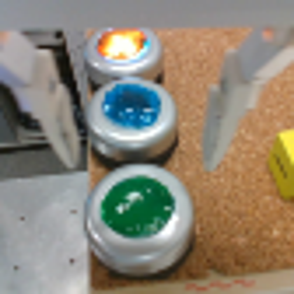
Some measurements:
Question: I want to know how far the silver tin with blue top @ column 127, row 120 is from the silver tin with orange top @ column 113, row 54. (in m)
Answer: Approx. 0.077 m

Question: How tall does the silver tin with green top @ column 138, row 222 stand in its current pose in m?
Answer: Approx. 0.041 m

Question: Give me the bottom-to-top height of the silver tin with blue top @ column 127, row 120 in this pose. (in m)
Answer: Approx. 0.045 m

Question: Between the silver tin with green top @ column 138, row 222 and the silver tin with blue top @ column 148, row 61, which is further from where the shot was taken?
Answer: The silver tin with blue top

